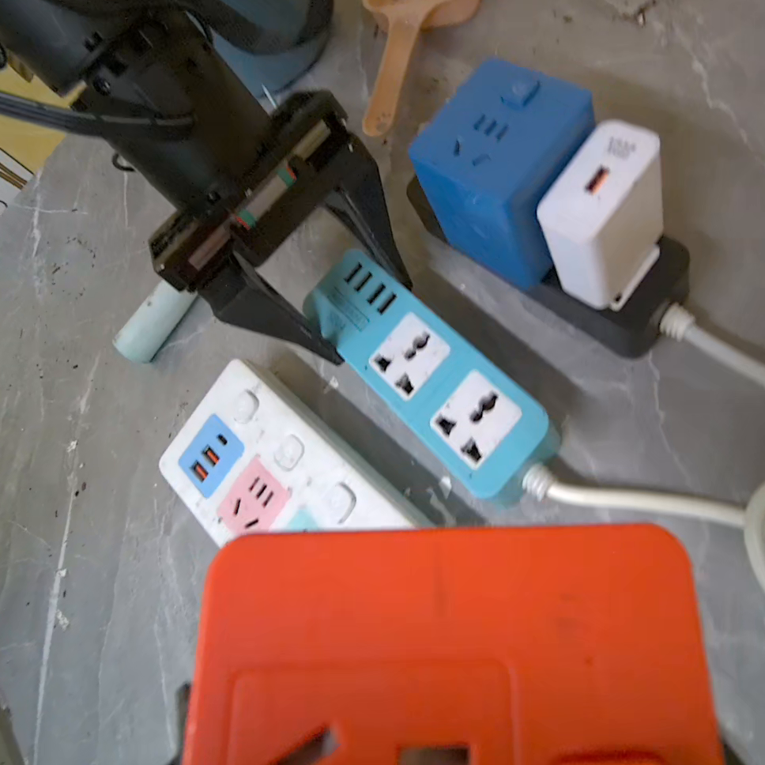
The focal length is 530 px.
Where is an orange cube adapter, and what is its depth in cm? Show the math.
Pixel: (443, 650)
Endpoints: (192, 690), (711, 690)
Apparent span = 711 - 192 = 519 px
Actual span ≈ 5.8 cm
Distance = focal length * actual span / apparent span = 530 * 5.8 / 519 = 5.9 cm
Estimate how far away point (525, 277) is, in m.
0.249
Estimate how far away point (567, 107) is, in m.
0.213
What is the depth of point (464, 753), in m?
0.059
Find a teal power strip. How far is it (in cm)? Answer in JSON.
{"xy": [443, 393], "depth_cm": 25.8}
